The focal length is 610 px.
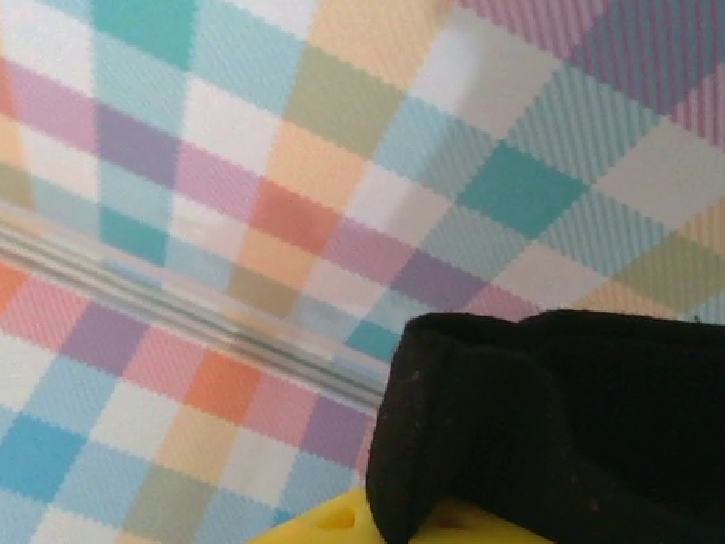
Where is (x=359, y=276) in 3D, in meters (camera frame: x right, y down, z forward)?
(-0.003, 0.006, 0.718)

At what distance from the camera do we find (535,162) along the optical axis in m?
0.512

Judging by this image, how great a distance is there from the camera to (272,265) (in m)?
0.754

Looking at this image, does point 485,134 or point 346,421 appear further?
point 346,421

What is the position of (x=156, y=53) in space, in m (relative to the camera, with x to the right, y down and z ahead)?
(-0.177, -0.189, 0.542)

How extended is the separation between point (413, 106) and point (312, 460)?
55.2cm

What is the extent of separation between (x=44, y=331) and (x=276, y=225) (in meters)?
0.391

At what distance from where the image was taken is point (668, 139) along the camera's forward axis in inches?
17.93

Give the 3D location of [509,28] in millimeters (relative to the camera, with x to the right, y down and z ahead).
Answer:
(102, -169, 425)

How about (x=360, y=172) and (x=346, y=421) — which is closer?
(x=360, y=172)

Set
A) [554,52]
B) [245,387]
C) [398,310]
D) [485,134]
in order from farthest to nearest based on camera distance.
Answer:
1. [245,387]
2. [398,310]
3. [485,134]
4. [554,52]

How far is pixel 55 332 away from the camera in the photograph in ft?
2.764

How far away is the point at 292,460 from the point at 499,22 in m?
0.642

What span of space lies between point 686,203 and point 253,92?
1.246 feet

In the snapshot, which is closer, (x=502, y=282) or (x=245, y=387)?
(x=502, y=282)

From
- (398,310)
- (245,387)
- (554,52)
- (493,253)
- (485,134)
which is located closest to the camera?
(554,52)

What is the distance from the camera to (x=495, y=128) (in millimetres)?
496

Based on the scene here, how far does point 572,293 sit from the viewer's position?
0.631 m

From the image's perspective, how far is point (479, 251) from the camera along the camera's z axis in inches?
24.40

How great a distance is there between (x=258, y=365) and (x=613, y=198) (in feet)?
1.875

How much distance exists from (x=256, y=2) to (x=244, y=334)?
20.80 inches

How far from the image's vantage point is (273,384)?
0.898 metres

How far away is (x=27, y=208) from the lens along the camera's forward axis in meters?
0.818
